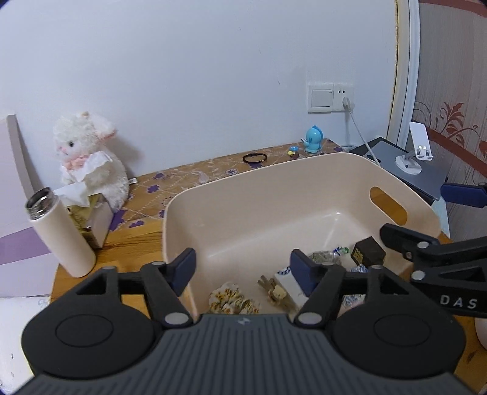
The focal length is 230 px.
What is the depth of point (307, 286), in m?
0.110
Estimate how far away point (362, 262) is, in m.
0.282
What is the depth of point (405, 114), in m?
0.667
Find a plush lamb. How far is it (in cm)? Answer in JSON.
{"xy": [82, 135], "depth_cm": 35.1}
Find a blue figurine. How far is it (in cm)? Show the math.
Pixel: (312, 143)
Edge pixels: (305, 134), (321, 145)
Size in the image = sqrt((321 - 305)^2 + (145 - 134)^2) = 19 px
Actual size ≈ 5.0 cm
Distance = focal length * actual size / size in the image = 230 * 5.0 / 19 = 60.5 cm
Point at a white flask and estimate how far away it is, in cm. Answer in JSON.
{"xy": [53, 224], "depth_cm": 23.8}
